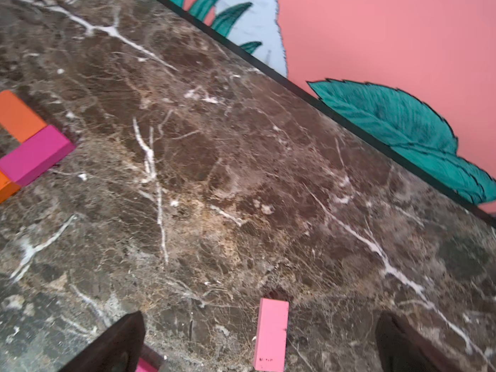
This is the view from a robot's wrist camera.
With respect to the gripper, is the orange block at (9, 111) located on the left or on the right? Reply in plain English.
To reach the orange block at (9, 111), the hand has to go left.

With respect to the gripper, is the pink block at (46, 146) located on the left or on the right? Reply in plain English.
To reach the pink block at (46, 146), the hand has to go left.

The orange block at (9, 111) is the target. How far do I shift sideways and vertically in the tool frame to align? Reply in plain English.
To center the orange block at (9, 111) on the tool axis, the gripper moves 26.6 cm left and 4.4 cm up.

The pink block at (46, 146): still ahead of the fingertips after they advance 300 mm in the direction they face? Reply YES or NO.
NO

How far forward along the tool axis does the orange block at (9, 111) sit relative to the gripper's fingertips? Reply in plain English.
The axial distance from the jaws to the orange block at (9, 111) is 19.5 cm.

